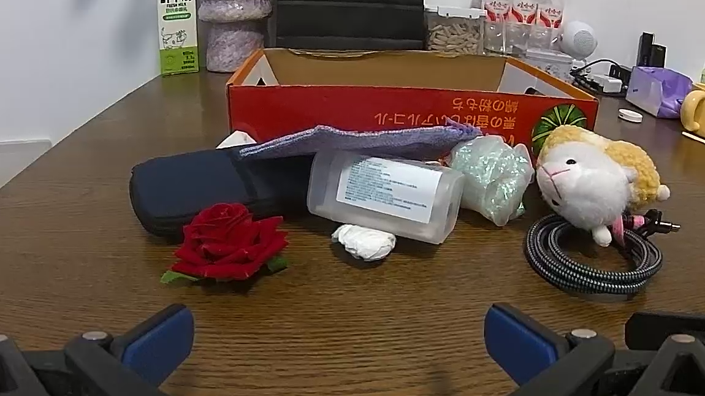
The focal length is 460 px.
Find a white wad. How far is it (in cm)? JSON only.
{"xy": [365, 241], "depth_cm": 25.5}
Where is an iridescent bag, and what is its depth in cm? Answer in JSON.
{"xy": [494, 174], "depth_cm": 29.1}
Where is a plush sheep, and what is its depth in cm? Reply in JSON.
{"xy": [595, 177], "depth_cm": 25.1}
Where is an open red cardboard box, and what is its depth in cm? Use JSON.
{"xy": [405, 106], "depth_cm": 36.5}
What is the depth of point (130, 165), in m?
0.40
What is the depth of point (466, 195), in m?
0.30
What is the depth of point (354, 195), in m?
0.27
